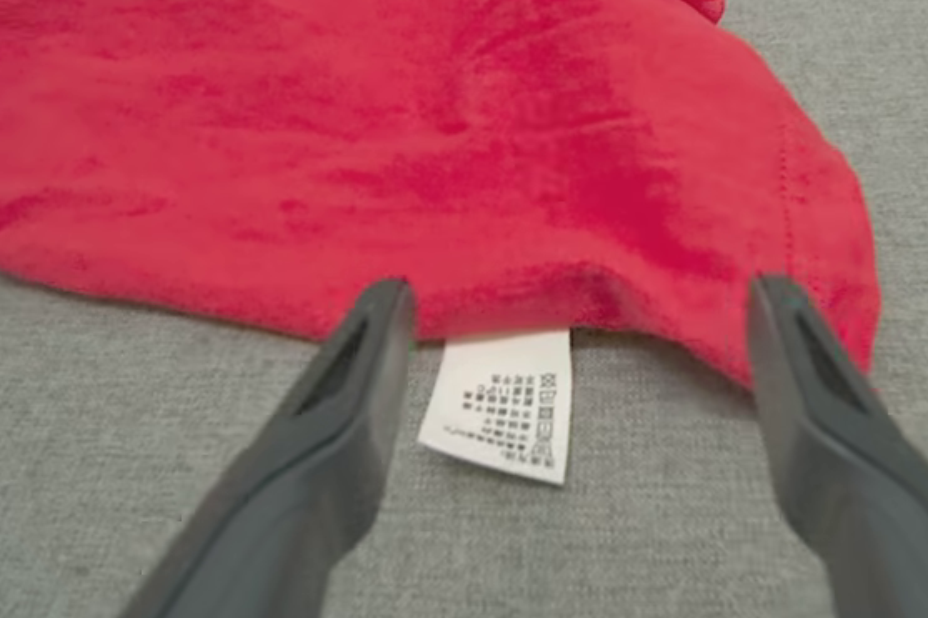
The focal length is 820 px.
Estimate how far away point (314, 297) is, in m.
0.164
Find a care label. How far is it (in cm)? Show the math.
Location: (497, 405)
Endpoints: (432, 396), (568, 408)
Size in the image = √((568 − 432)² + (408 − 396)²) = 137 px
Real size ≈ 2.5 cm
Distance from the camera = focal length × real size / size in the image = 820 × 2.5 / 137 = 15.0 cm
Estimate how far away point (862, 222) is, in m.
0.155
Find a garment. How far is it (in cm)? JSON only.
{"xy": [305, 59], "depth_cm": 21.1}
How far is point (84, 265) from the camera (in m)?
0.173
